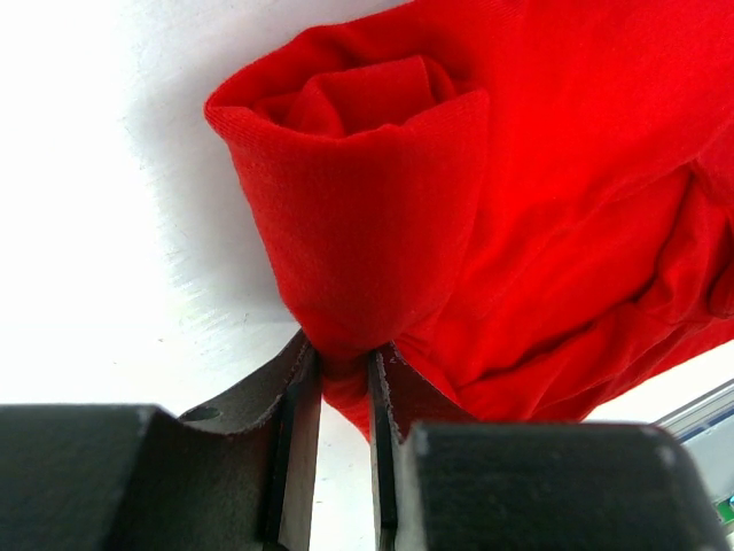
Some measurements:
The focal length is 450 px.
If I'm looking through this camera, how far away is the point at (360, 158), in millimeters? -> About 88 mm
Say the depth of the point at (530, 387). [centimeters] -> About 21.3 cm
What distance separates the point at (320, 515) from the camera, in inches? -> About 10.2 in
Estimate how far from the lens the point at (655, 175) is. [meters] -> About 0.153 m
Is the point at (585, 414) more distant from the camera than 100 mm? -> Yes
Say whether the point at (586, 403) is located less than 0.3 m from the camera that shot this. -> Yes
